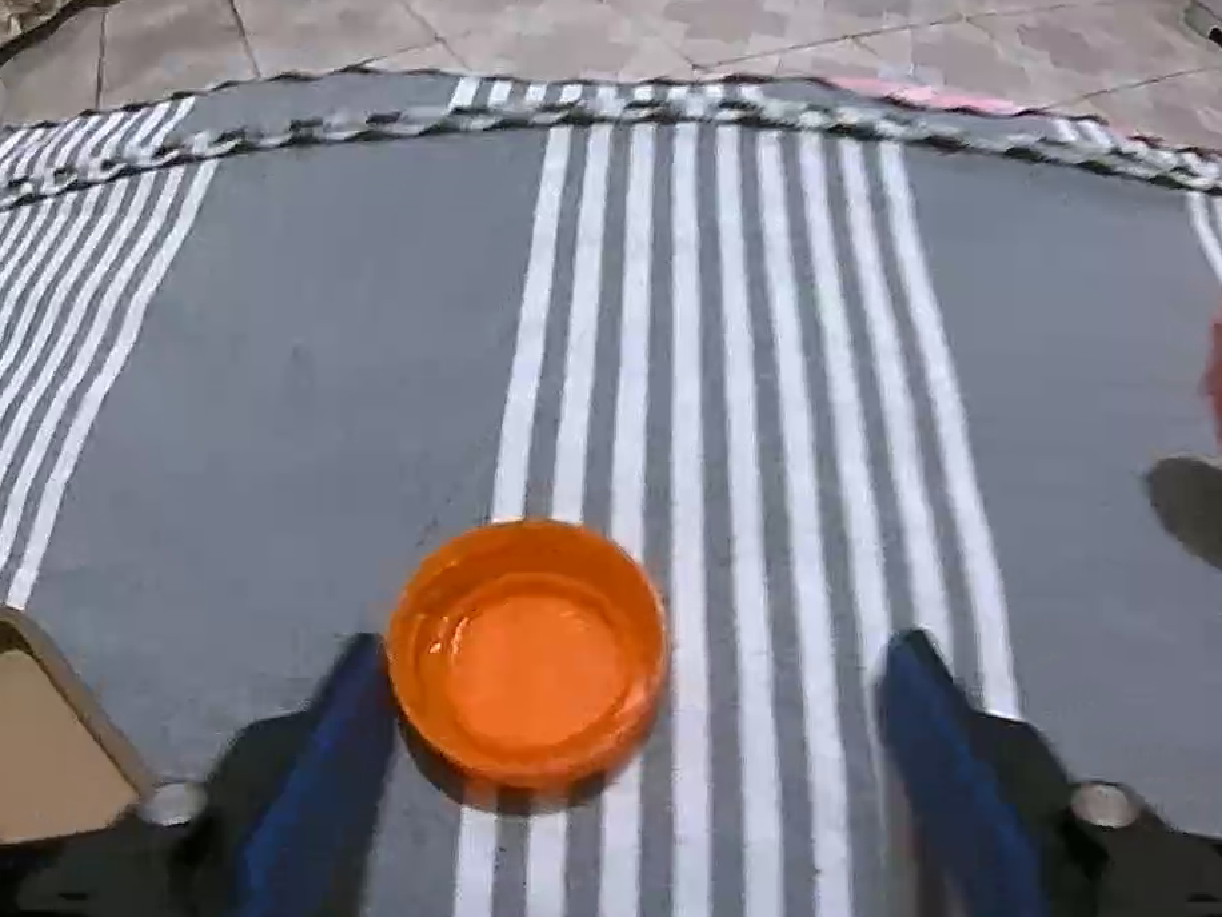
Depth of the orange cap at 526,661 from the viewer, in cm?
11.8 centimetres
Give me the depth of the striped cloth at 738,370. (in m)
0.157 metres
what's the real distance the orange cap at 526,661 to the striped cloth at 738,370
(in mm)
70 millimetres
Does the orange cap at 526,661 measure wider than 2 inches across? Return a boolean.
False
